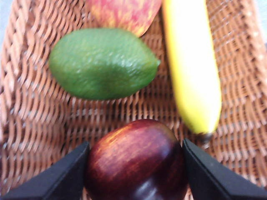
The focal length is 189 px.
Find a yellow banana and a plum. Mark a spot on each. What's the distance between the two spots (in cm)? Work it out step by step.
Yellow banana: pixel (192, 70), depth ≈ 15.6 cm
Plum: pixel (135, 160), depth ≈ 9.2 cm
Difference across the image ≈ 7.0 cm
Depth difference = 15.6 - 9.2 = 6.4 cm
Distance = sqrt(difference across the image^2 + depth difference^2) = sqrt(7.0^2 + 6.4^2) = 9.5 cm
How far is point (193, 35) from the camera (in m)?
0.165
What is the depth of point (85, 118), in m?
0.171
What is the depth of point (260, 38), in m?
0.159
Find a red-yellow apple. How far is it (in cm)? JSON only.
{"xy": [123, 14], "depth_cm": 15.1}
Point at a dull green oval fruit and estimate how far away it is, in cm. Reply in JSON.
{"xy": [104, 62], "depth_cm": 13.6}
